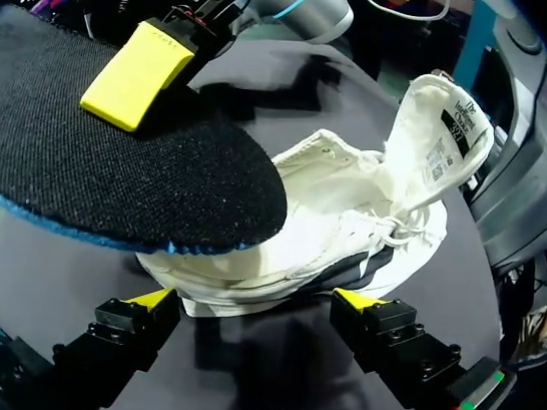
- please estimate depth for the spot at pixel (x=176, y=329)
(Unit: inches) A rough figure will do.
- 6 inches.
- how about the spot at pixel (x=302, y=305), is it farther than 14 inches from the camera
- No.
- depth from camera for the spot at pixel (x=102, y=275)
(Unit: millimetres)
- 165 millimetres.
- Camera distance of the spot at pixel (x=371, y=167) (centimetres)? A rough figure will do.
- 13 centimetres.
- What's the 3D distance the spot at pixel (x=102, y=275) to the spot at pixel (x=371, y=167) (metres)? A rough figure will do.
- 0.27 metres.
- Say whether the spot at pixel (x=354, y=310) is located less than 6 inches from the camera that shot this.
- Yes.
